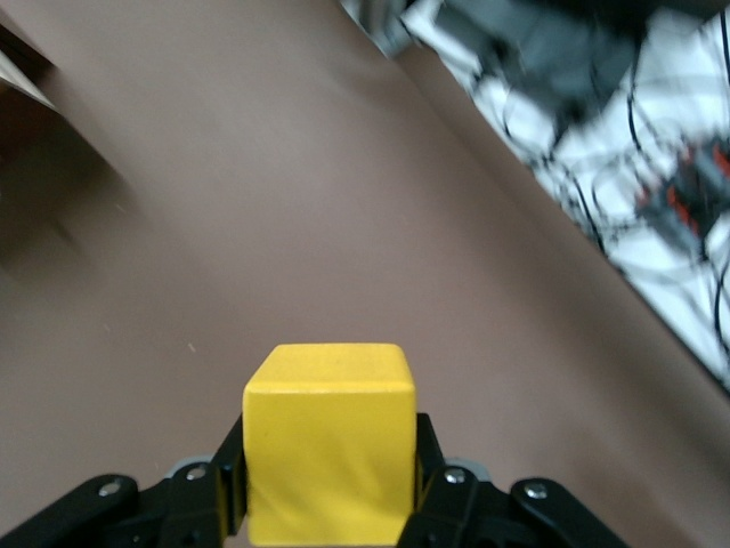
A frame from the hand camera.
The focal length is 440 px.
The estimated depth of the spot at [551, 512] from the camera is 9.9cm.
The spot at [291, 70] and the spot at [280, 214] sit about 17.9cm from each other.
Relative to the camera, the spot at [489, 349] sits at a depth of 55.0cm.
Measured from the camera, the spot at [280, 214] is 53.8cm away.
In this image, the depth of the spot at [11, 380] is roughly 51.7cm.
In camera coordinates, the spot at [291, 70] has a depth of 54.2cm.
